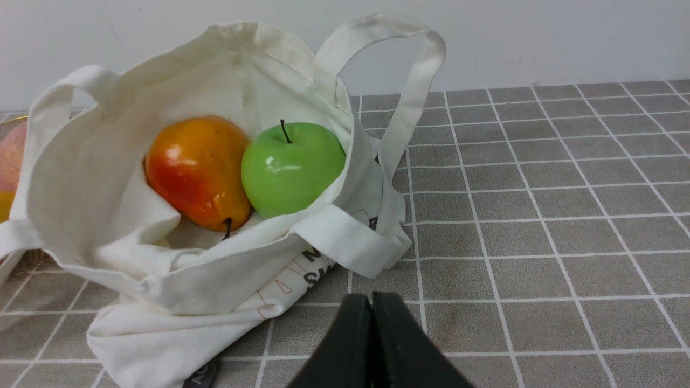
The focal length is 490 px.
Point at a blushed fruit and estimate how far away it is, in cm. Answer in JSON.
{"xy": [197, 170], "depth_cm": 34.4}
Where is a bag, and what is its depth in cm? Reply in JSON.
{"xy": [161, 279], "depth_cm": 24.8}
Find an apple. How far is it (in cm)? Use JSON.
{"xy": [291, 166], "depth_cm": 32.5}
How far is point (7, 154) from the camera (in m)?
0.355
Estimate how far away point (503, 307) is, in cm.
30.8
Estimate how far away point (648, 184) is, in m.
0.408
